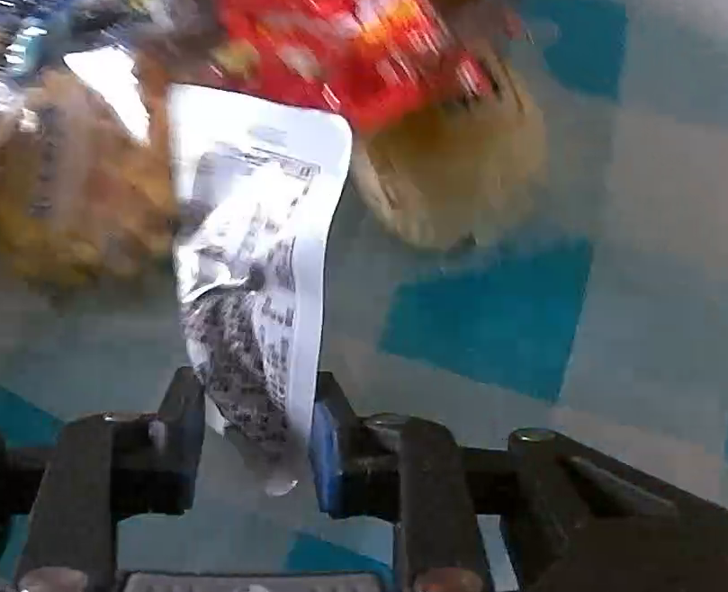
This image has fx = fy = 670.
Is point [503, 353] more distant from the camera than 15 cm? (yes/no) Yes.
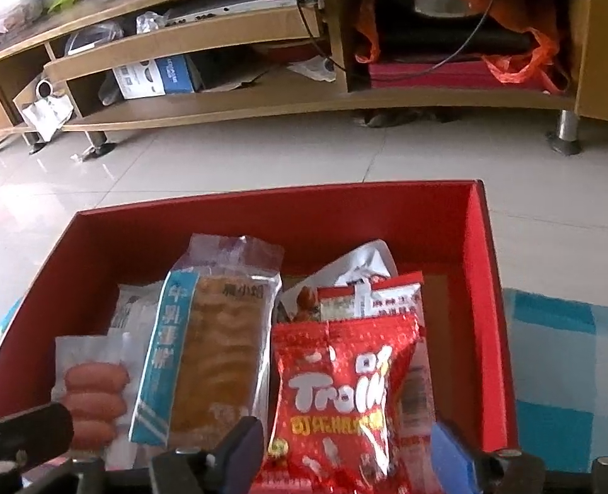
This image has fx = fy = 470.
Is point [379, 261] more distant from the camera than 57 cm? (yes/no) No.
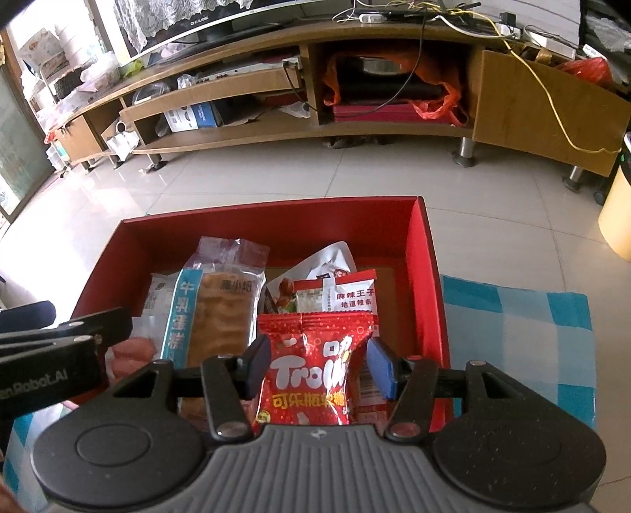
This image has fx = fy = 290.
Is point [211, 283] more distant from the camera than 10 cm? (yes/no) Yes.
